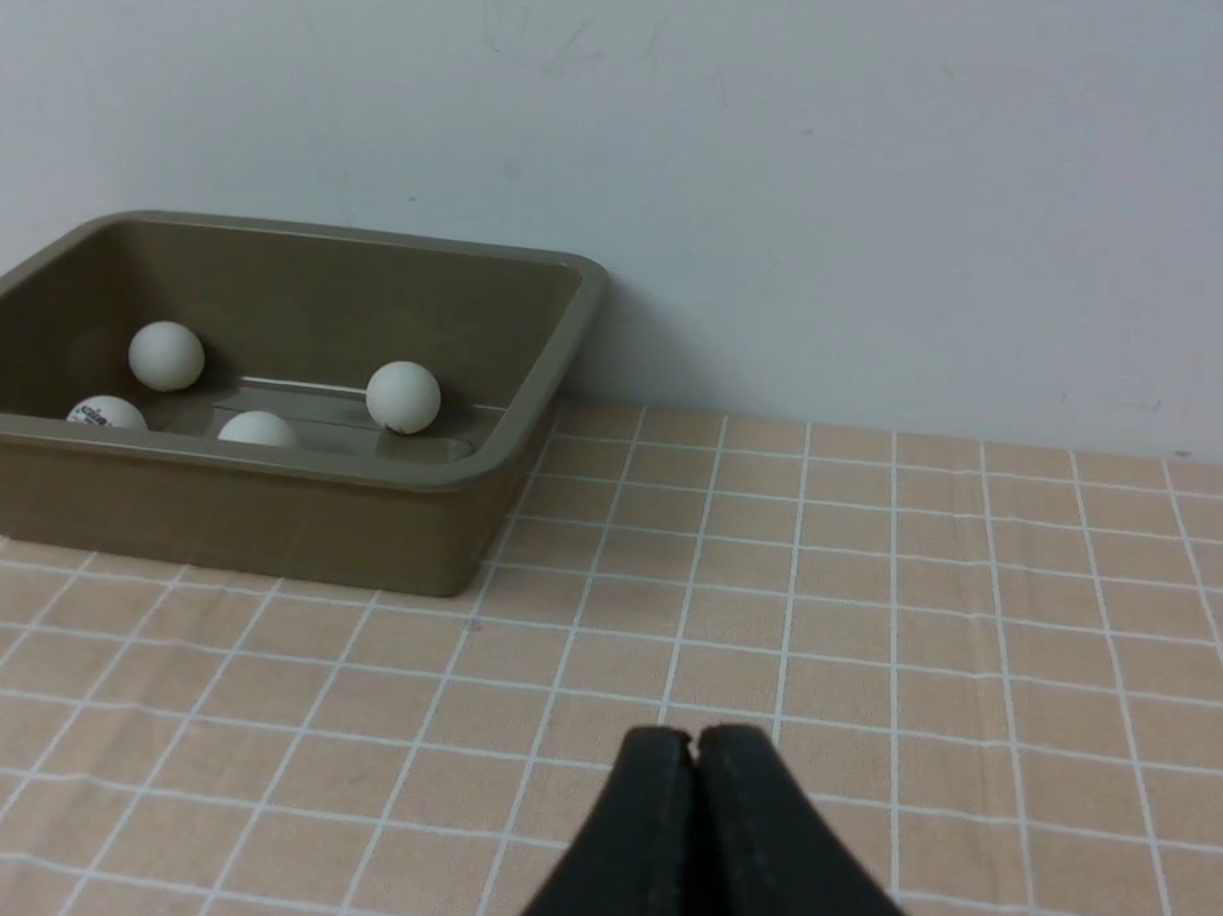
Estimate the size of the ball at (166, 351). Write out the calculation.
Physical size ≈ 3.9 cm
Edges: (166, 322), (166, 391)
Size in pixels = 391 - 322 = 69 px
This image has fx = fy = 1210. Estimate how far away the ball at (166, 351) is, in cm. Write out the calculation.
Distance = focal length × physical size / size in pixels = 1210 × 3.9 / 69 = 68.4 cm
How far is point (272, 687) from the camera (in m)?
0.518
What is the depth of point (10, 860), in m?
0.443
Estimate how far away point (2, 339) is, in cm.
61.6
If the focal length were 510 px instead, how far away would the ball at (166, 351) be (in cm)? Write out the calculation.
Distance = focal length × physical size / size in pixels = 510 × 3.9 / 69 = 28.8 cm
